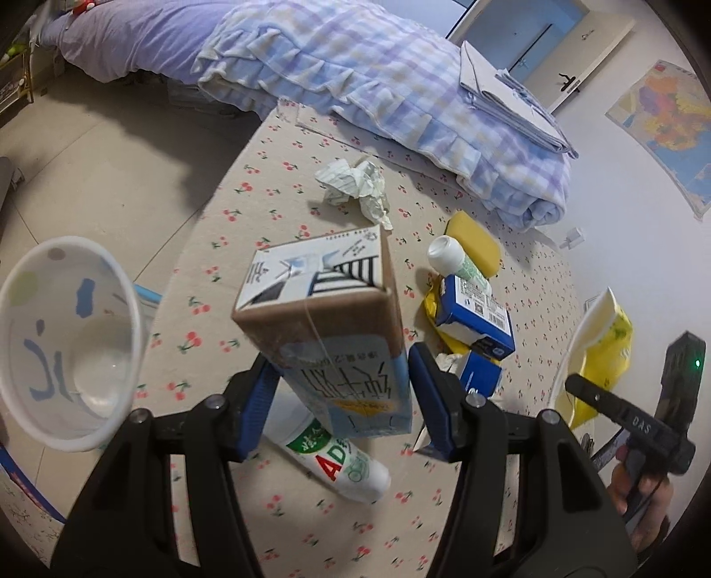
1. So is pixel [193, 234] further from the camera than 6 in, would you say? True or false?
true
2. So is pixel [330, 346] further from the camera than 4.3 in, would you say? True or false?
false
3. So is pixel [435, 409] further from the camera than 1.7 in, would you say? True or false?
true
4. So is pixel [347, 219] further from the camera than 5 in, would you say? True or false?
true
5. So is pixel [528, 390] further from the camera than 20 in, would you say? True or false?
false
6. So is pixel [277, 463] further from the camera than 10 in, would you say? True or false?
false
